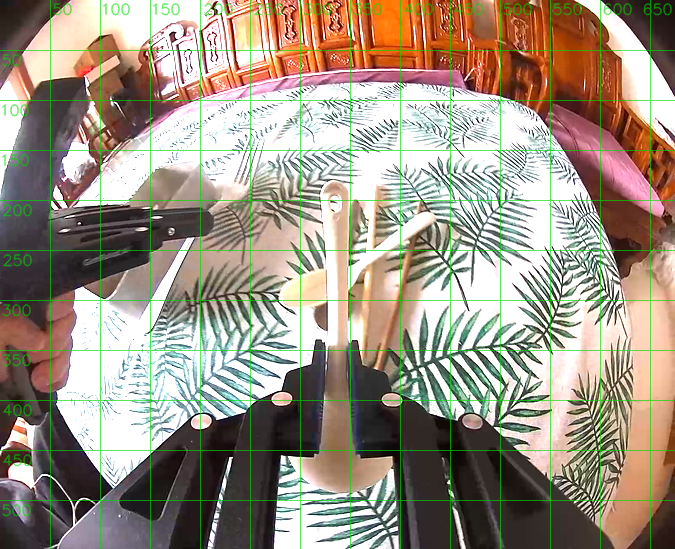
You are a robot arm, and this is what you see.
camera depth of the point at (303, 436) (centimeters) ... 7
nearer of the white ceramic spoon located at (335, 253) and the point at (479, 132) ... white ceramic spoon located at (335, 253)
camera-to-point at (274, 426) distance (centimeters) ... 7
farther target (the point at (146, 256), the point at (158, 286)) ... point at (158, 286)
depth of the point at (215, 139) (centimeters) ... 42
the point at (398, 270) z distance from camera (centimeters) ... 21
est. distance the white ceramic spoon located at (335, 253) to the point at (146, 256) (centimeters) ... 10
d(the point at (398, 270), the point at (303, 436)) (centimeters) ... 17
